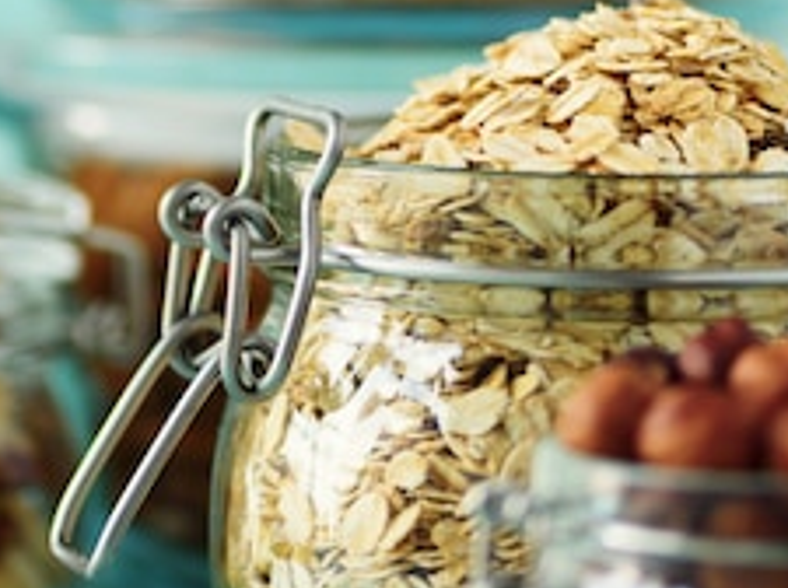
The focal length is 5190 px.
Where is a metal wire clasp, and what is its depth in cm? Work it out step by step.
Location: (208, 320)
Opposite edges: (75, 568), (320, 110)
Apparent size = sqrt((320 - 75)^2 + (568 - 110)^2) = 519 px
Actual size ≈ 8.0 cm
Distance = focal length * actual size / apparent size = 5190 * 8.0 / 519 = 80.0 cm
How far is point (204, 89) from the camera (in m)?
0.940
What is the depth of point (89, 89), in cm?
95.9
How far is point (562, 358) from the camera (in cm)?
77.0
